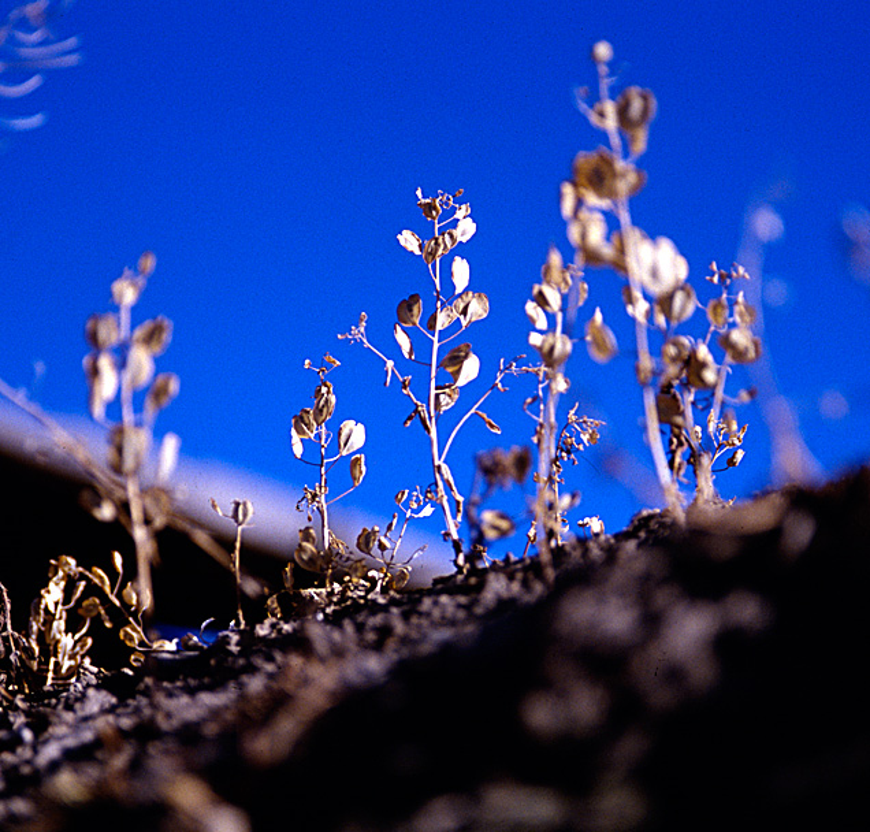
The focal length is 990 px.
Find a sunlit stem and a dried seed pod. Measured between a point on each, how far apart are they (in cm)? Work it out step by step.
Sunlit stem: at (638, 292), depth ≈ 13.3 cm
Dried seed pod: at (100, 382), depth ≈ 12.3 cm
Difference across the image ≈ 7.0 cm
Depth difference = 13.3 - 12.3 = 1.0 cm
Distance = √(difference across the image² + depth difference²) = √(7.0² + 1.0²) = 7.1 cm
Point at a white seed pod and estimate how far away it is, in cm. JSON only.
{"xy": [599, 338], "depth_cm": 14.1}
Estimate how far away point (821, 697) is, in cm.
9.7
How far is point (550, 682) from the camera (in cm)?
9.7
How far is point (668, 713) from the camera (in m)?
0.095
